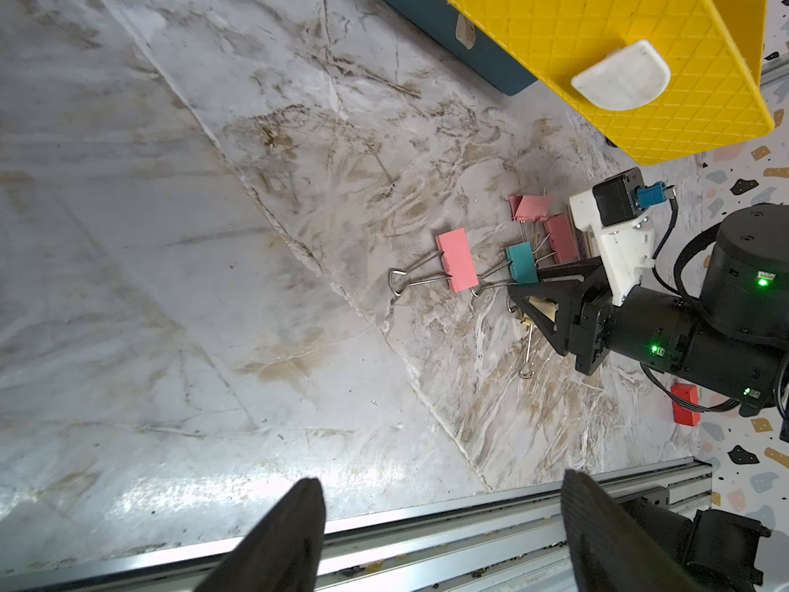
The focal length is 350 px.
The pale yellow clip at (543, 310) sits 11.0 inches from the gripper's fingertips.
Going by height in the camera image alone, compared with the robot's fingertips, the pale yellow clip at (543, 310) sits higher.
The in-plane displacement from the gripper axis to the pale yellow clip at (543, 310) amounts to 4.0 inches right and 3.2 inches down.
